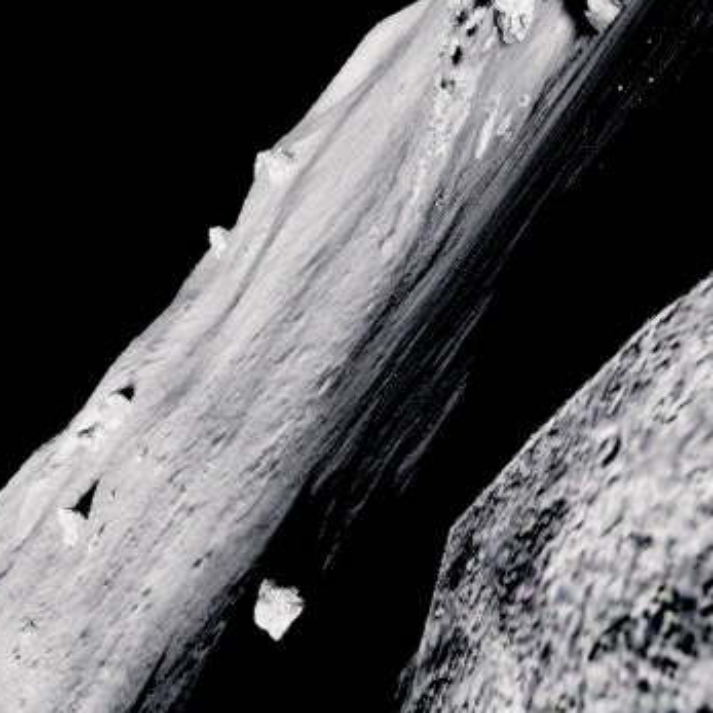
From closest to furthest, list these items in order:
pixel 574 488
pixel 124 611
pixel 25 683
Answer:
pixel 574 488 → pixel 124 611 → pixel 25 683

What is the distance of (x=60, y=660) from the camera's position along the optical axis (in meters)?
42.1

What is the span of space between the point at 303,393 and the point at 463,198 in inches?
445

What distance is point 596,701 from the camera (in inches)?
48.0

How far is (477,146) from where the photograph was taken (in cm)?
2382

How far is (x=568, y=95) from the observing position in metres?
16.7

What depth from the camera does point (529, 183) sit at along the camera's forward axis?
1302cm

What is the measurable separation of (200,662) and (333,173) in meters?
43.9

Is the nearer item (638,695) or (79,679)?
(638,695)

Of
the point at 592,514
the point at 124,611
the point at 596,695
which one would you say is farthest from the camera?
the point at 124,611

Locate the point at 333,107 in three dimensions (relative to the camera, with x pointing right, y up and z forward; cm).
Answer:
(-186, 2662, 7975)

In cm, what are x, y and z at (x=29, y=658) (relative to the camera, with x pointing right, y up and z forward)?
(-2352, -2214, 4764)

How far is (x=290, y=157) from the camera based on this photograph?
2897 inches

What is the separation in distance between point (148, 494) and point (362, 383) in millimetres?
30208

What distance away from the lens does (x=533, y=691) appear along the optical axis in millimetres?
1416

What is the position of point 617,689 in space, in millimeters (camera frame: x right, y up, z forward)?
(528, -673, 1188)

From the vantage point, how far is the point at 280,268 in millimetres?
51666

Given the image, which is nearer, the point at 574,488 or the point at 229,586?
the point at 574,488

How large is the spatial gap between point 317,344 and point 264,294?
19.3 m

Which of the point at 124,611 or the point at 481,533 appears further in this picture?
the point at 124,611

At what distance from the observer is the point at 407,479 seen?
6614 mm

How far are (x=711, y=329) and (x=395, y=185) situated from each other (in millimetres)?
33540

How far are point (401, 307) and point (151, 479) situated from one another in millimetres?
31016
